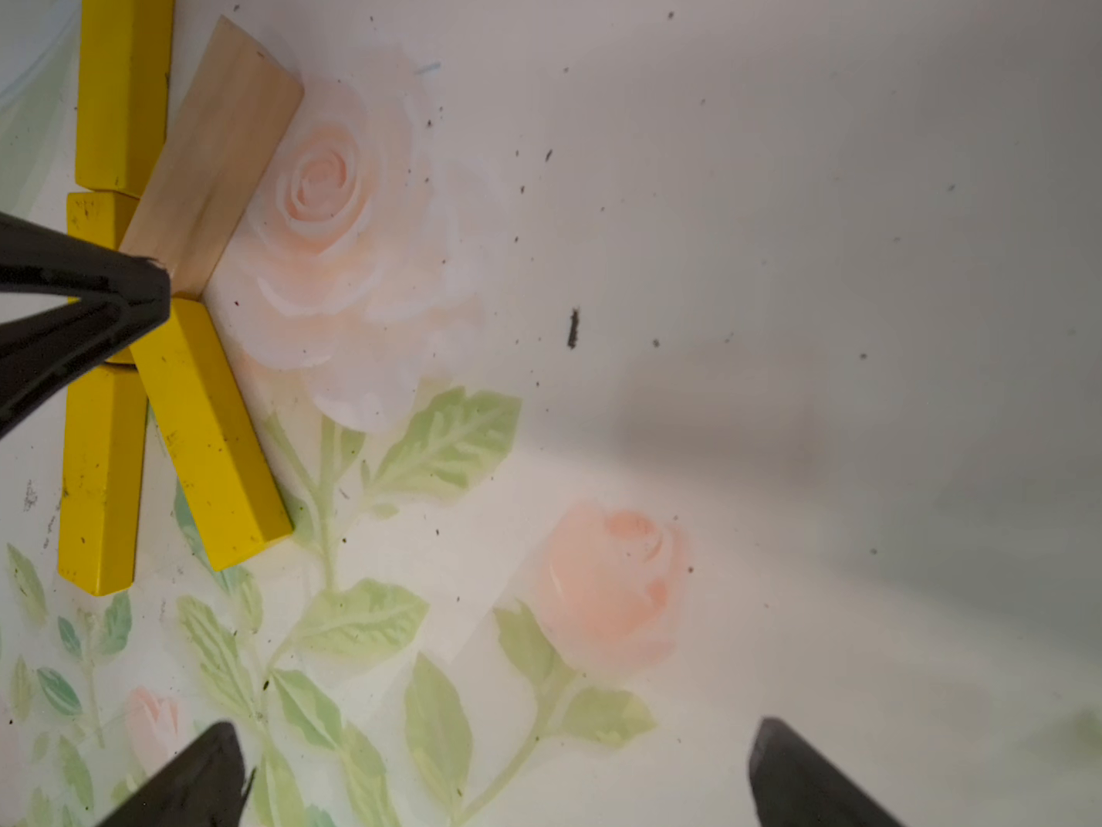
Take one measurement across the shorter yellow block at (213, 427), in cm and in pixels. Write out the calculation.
True size ≈ 3.5 cm
Opposite edges: (166, 446), (248, 415)
Size in pixels = √((248 - 166)² + (446 - 415)²) = 88 px
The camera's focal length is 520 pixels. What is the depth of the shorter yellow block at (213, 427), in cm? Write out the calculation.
Depth = focal length · true size / size in pixels = 520 · 3.5 / 88 = 20.7 cm
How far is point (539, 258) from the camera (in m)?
0.152
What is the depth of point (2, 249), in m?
0.119
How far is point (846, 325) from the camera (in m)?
0.124
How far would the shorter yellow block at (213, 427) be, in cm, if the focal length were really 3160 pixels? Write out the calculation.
Depth = focal length · true size / size in pixels = 3160 · 3.5 / 88 = 125.7 cm
